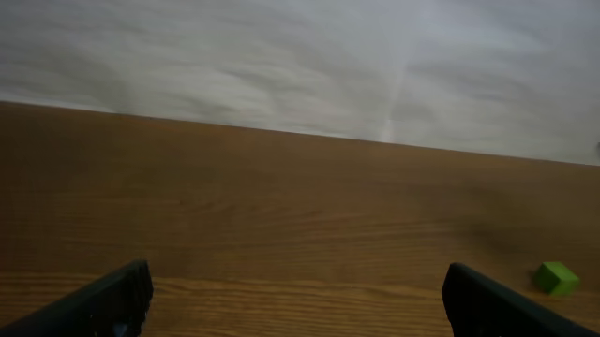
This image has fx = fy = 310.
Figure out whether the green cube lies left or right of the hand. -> right
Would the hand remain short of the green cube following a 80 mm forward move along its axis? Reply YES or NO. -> YES
